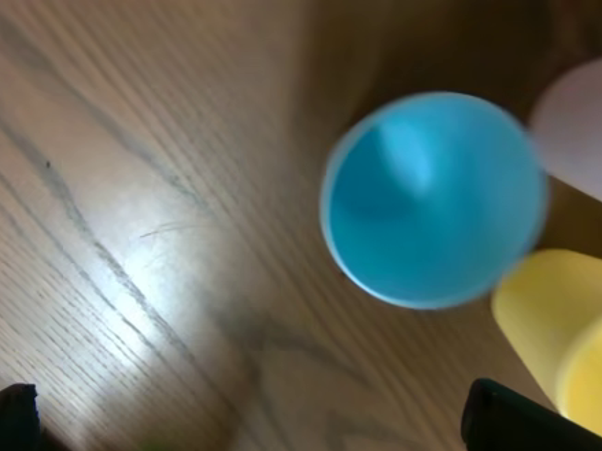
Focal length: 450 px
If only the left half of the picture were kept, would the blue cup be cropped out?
yes
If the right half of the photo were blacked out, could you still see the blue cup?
no
